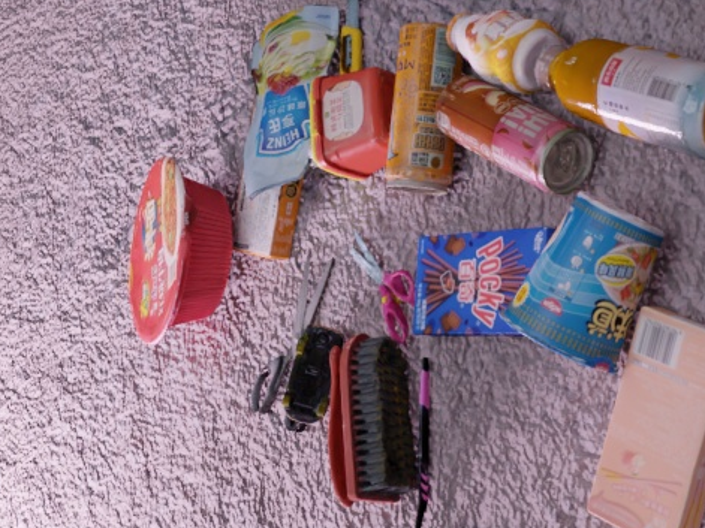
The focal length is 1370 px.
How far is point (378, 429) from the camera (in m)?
1.151
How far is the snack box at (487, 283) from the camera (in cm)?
112.9
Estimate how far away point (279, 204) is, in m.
1.366
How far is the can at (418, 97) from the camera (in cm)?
120.0
